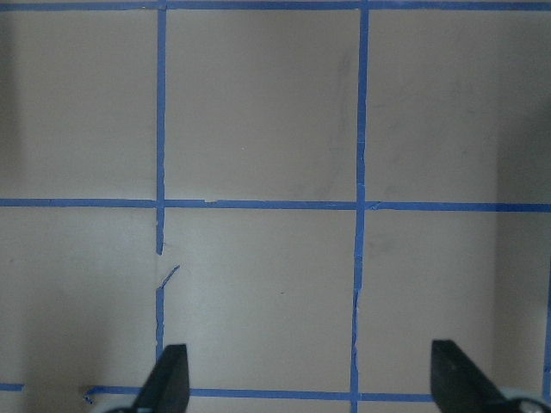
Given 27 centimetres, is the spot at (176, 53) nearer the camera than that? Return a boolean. false
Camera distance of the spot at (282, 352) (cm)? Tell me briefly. Looks like 50.2 centimetres.
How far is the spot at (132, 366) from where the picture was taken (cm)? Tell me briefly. Around 50.9 centimetres.
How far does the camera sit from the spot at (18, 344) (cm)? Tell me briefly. Around 51.1 centimetres.
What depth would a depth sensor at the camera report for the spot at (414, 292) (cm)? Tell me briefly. It's roughly 49.4 centimetres from the lens.
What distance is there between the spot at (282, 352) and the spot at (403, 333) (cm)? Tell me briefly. About 15.3 centimetres, straight-line.
